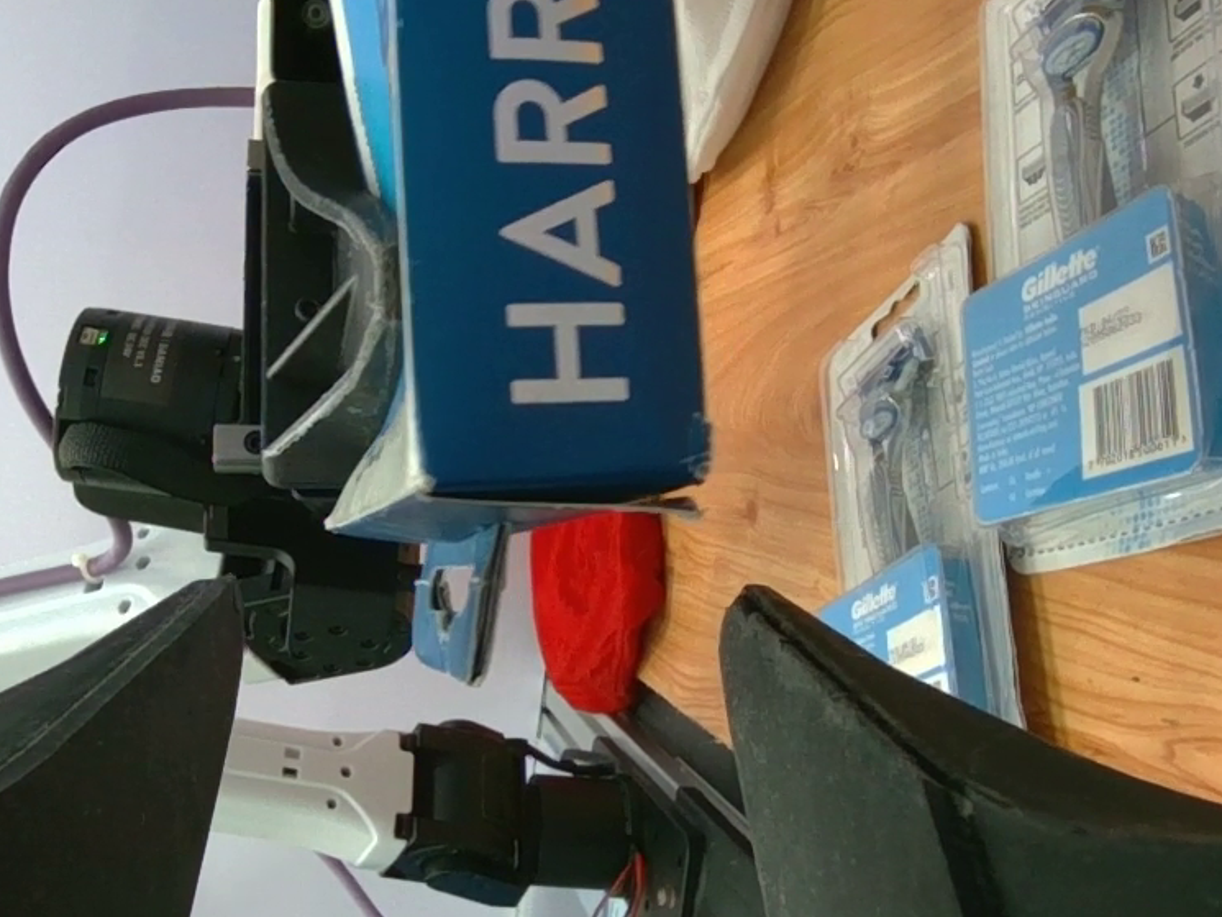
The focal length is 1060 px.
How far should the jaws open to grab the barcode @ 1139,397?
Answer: about 1.0in
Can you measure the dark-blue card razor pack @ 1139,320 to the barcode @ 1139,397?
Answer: about 0.7in
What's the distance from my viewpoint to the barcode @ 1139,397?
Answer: about 9.7in
